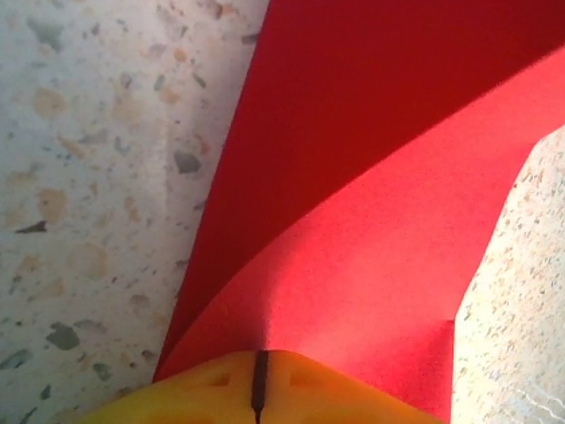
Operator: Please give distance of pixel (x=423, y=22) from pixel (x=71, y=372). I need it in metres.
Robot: 0.066
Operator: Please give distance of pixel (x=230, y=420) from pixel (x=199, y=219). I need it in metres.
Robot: 0.026
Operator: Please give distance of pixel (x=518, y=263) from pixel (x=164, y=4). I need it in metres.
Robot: 0.154
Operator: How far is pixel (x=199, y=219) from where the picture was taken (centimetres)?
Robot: 7.1
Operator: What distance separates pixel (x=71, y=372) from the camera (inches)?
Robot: 2.6
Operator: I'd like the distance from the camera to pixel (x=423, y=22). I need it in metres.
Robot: 0.071
